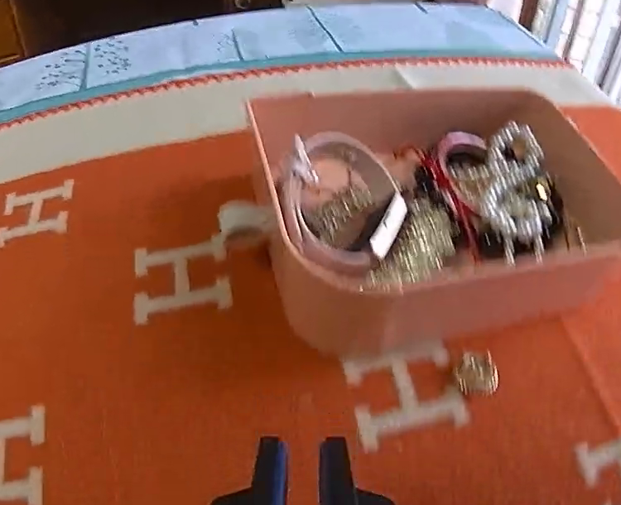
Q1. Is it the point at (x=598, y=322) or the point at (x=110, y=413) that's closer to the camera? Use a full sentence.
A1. From the camera's viewpoint, the closer of the point at (x=598, y=322) and the point at (x=110, y=413) is the point at (x=110, y=413).

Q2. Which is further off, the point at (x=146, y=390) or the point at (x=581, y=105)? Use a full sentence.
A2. Of the point at (x=146, y=390) and the point at (x=581, y=105), the one farther from the camera is the point at (x=581, y=105).

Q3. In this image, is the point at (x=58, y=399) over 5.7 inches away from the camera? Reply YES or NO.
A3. YES

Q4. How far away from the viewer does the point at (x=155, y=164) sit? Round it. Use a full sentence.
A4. Relative to the camera, the point at (x=155, y=164) sits at a depth of 11 inches.

